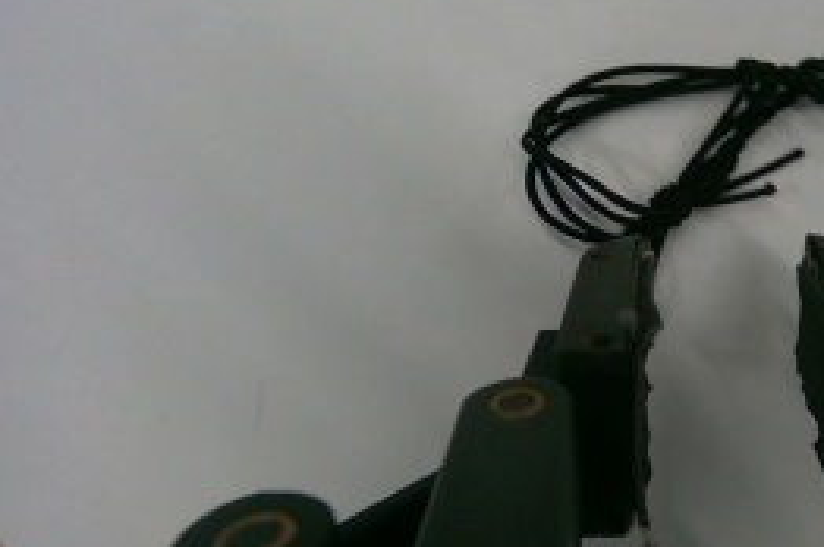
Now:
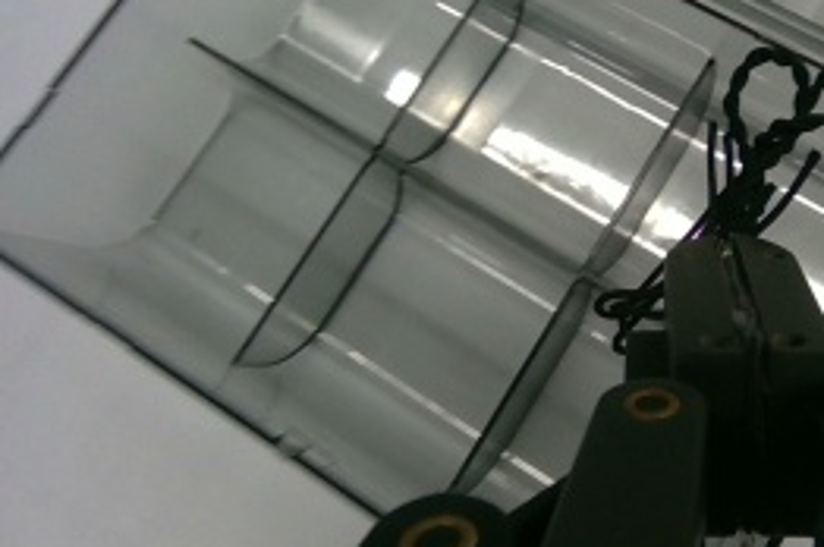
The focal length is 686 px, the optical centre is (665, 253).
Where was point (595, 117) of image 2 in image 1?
out of view
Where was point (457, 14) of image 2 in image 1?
out of view
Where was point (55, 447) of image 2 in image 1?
out of view
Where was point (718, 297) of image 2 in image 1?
on the gripper
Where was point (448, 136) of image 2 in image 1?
out of view
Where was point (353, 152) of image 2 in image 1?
out of view
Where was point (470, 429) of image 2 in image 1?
out of view
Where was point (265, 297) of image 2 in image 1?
out of view
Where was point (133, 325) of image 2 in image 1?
out of view
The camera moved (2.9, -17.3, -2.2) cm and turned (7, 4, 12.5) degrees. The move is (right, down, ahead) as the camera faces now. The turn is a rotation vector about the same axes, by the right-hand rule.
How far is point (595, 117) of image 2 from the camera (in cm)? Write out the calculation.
In image 1: out of view, so can't triangulate
Depth by eye ≈ 18.5 cm
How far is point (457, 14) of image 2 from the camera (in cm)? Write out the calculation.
In image 1: out of view, so can't triangulate
Depth by eye ≈ 19.5 cm
